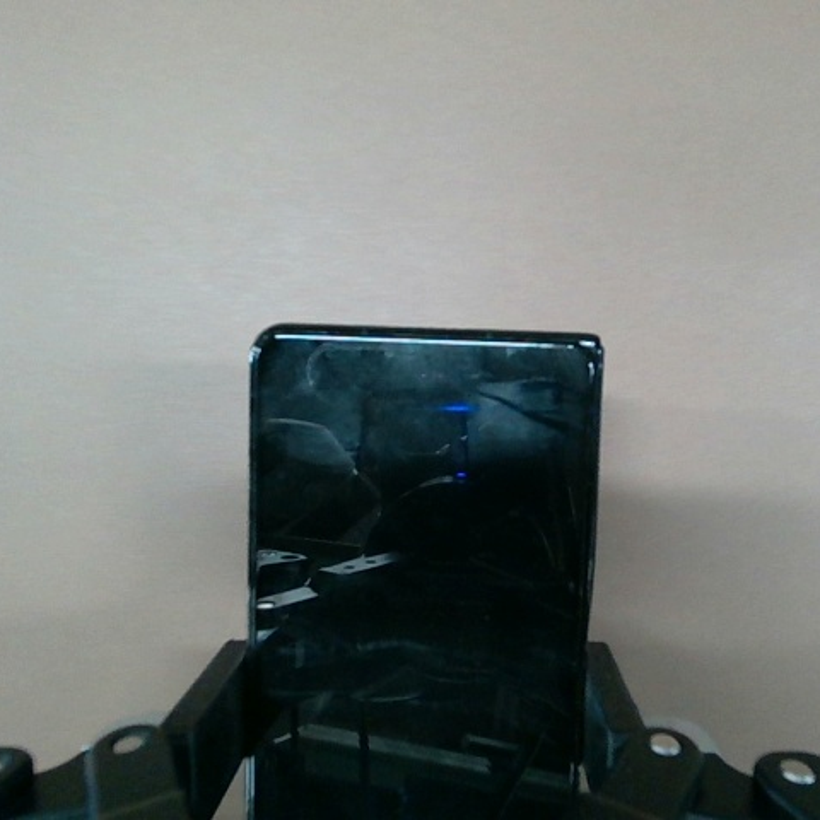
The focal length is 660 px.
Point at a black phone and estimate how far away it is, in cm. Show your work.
Position in the image: (424, 460)
Opposite edges: (251, 571), (590, 578)
Span in the image = sqrt((590 - 251)^2 + (578 - 571)^2) = 339 px
Physical span ≈ 6.8 cm
Distance = focal length * physical span / span in the image = 660 * 6.8 / 339 = 13.2 cm
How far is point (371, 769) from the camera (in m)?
0.13
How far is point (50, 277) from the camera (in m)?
0.19
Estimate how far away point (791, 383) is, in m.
0.20
